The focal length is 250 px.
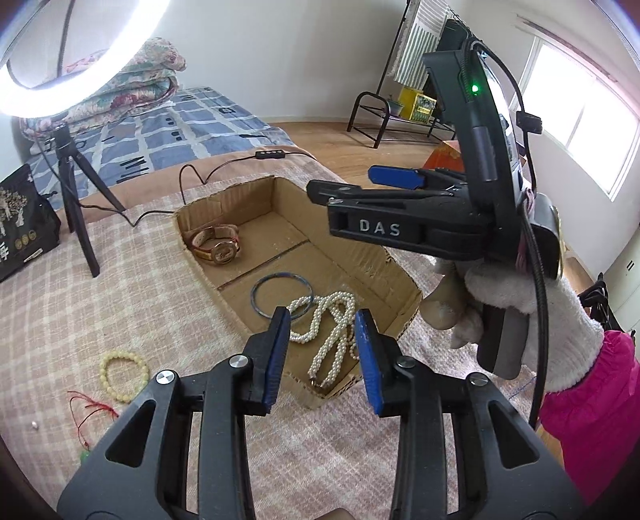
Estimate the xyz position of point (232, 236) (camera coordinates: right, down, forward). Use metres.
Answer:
(-0.113, -0.020, 0.300)

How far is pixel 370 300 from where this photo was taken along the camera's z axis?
0.294 metres

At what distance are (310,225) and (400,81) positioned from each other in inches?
69.48

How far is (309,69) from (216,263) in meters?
1.745

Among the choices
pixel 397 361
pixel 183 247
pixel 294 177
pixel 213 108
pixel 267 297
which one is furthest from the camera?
pixel 213 108

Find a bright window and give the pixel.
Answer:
(579, 104)

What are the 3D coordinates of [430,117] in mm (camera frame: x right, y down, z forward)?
(1023, -1263, 1886)

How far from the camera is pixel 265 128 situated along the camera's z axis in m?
0.673

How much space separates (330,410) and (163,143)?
0.689 meters

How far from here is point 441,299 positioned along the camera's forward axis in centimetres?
12.9

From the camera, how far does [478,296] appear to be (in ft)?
0.343

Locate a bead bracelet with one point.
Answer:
(123, 376)

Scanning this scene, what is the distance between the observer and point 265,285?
0.278 m

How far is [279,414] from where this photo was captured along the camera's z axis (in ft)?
0.615

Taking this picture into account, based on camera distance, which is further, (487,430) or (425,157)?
(425,157)

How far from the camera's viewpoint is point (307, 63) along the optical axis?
136.0cm

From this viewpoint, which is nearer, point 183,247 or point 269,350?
point 269,350

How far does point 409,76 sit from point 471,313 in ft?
6.573

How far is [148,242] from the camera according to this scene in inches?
11.01
